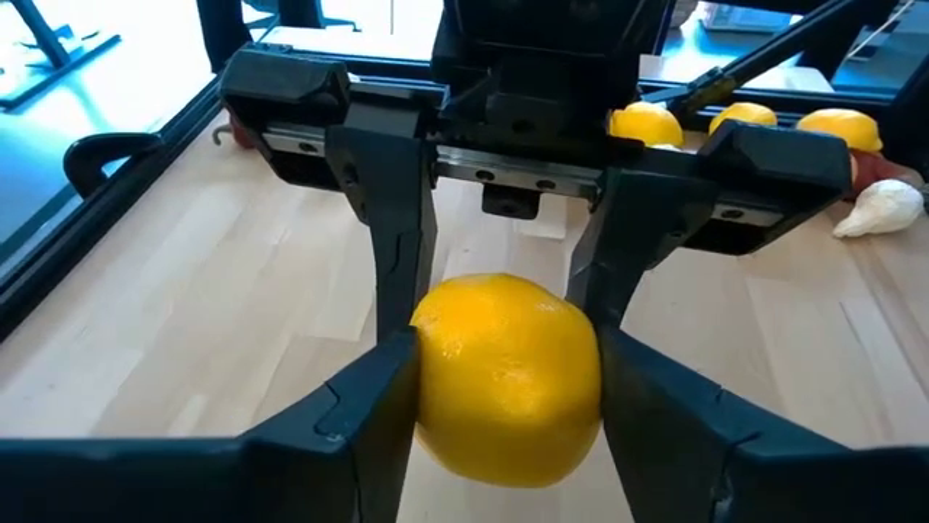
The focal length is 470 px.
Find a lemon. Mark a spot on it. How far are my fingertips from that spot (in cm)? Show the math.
Where the fingertips would meet: at (512, 348), depth ≈ 11.0 cm
Lemon: at (507, 379), depth ≈ 9.2 cm
Ahead = object depth − fingertip depth = 9.2 − 11.0 = -1.8 cm
Right of the fingertips ≈ -0.3 cm
Down from the fingertips ≈ 0.3 cm
Distance = √(ahead² + right² + down²) = √((-1.8)² + (-0.3)² + 0.3²) = 1.8 cm
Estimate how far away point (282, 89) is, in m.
0.132
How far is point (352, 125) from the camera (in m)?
0.136
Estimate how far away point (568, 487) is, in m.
0.264
